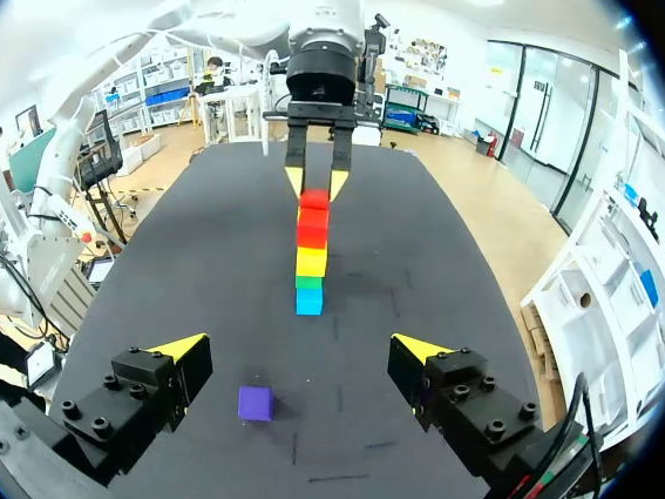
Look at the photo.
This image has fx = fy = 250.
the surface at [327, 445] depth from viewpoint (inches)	7
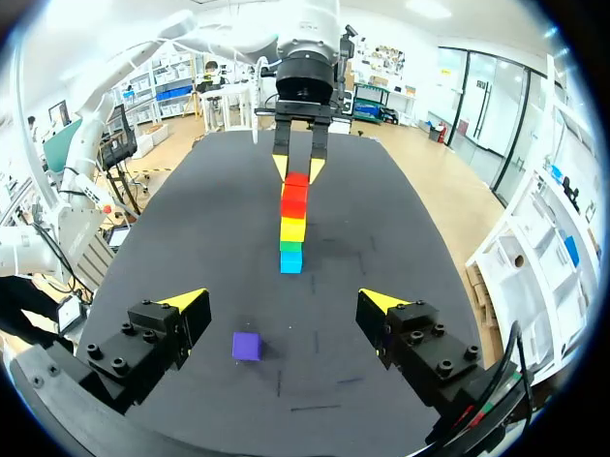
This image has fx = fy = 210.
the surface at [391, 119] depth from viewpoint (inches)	142
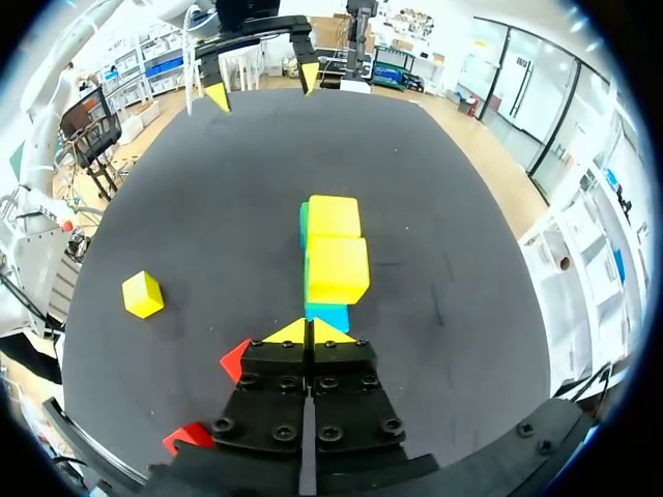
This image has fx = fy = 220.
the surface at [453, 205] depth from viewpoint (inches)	11
